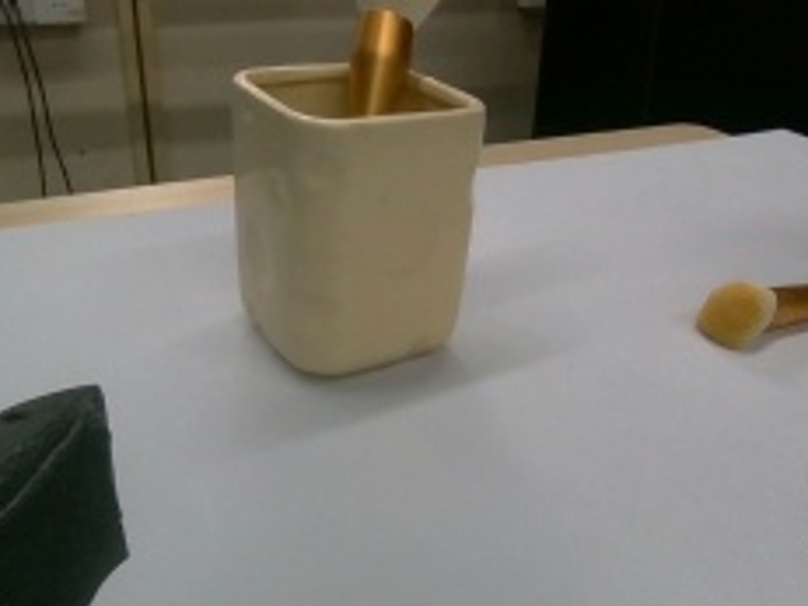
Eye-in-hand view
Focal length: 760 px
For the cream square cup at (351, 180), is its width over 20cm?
No.

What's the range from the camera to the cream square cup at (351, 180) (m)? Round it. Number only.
0.27

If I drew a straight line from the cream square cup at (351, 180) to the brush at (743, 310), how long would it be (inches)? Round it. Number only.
8

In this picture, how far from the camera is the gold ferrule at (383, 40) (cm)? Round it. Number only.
31

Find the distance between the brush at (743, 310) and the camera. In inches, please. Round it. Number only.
14

